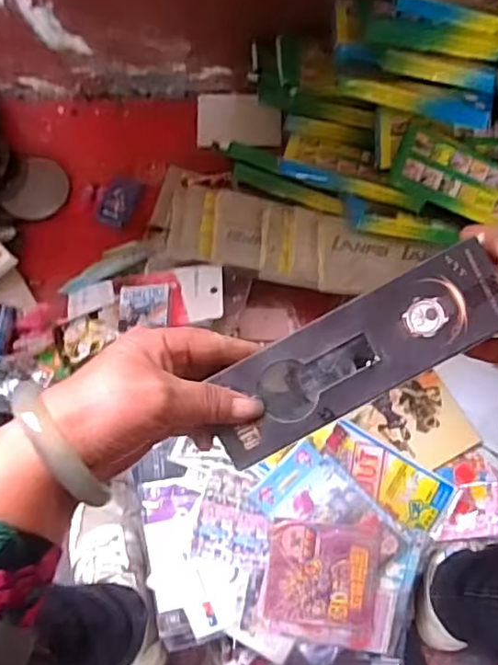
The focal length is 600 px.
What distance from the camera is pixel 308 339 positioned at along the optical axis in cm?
34.4

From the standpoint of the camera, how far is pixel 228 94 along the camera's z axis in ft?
3.061

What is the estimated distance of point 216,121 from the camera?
2.992 feet

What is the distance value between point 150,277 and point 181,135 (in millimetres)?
229

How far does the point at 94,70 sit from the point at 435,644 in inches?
34.43

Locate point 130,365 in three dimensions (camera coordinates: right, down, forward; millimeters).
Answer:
(-59, 20, 323)

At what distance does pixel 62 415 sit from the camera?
0.306 metres

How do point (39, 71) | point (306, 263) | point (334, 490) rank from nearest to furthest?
point (334, 490) → point (306, 263) → point (39, 71)

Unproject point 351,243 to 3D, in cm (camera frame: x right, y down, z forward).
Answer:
(13.3, -10.4, 75.8)

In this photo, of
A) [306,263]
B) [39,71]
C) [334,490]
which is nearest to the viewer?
[334,490]

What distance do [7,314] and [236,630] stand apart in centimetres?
48.1

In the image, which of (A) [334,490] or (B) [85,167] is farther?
(B) [85,167]

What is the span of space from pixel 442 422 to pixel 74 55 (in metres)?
0.678

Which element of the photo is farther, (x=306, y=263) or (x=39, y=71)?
(x=39, y=71)

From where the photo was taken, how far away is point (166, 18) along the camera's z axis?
820mm

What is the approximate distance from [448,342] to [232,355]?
0.126 meters

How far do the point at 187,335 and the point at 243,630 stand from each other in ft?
1.482

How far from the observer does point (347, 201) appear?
0.776 m

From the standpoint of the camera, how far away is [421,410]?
0.740 metres

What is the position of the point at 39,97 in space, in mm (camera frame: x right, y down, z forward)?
(-286, -321, 950)

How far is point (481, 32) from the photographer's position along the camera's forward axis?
69.8 centimetres

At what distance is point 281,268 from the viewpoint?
2.478 feet
